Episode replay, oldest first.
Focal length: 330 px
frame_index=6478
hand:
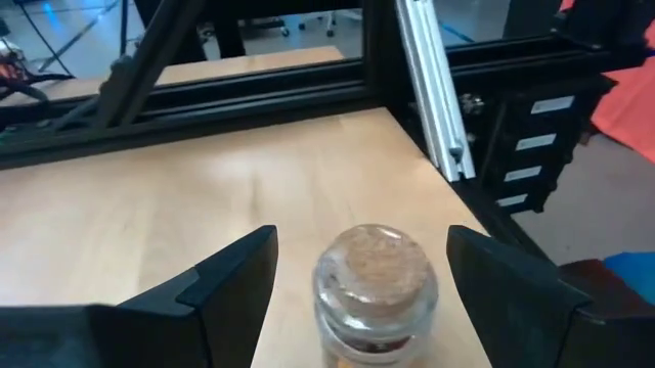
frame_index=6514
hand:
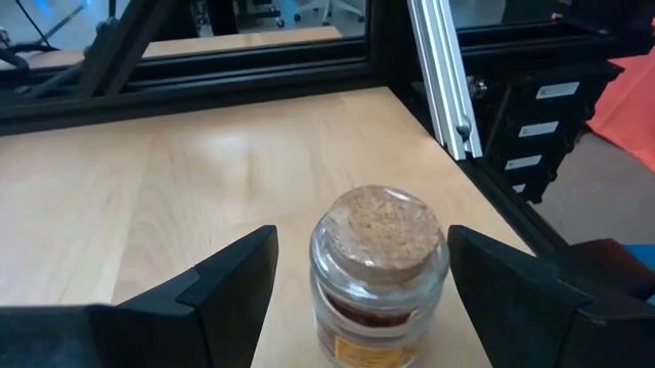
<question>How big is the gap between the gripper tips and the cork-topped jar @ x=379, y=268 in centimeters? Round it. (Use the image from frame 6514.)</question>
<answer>3 cm</answer>
